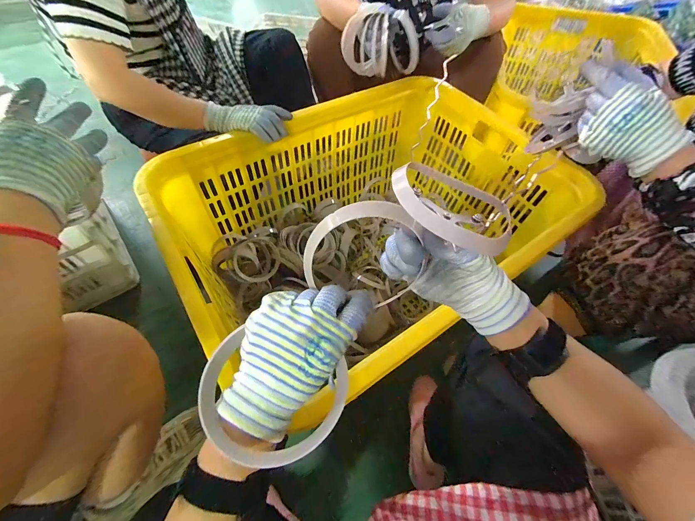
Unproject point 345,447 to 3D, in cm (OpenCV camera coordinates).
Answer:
(-0.4, 43.5, 69.9)

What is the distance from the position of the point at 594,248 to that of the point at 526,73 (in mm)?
1428

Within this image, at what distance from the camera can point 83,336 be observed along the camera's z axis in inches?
13.00

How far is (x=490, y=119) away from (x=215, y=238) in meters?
0.80

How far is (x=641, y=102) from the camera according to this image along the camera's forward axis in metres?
0.38

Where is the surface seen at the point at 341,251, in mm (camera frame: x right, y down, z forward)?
(-19, -26, 891)

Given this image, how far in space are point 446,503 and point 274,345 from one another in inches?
11.97

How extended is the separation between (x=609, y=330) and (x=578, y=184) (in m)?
0.33

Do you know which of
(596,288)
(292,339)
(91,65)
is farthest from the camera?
(91,65)

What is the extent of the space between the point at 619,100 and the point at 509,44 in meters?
1.42

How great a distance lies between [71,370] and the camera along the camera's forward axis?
0.32m

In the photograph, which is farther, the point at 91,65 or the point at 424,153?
the point at 424,153

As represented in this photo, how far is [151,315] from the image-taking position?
0.95m

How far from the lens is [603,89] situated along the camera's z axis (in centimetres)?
39.3

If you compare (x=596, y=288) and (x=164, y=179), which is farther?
(x=164, y=179)

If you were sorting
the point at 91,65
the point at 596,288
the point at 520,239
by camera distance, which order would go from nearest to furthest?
1. the point at 596,288
2. the point at 91,65
3. the point at 520,239

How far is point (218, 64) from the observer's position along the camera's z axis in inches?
33.82

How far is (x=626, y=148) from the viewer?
0.41 metres

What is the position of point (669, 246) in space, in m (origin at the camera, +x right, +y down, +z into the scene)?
(0.474, -0.020, 0.443)

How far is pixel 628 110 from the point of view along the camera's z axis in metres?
0.38

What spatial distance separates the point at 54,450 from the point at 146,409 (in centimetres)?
9.5

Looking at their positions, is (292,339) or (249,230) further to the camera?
(249,230)

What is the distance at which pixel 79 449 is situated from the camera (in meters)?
0.32
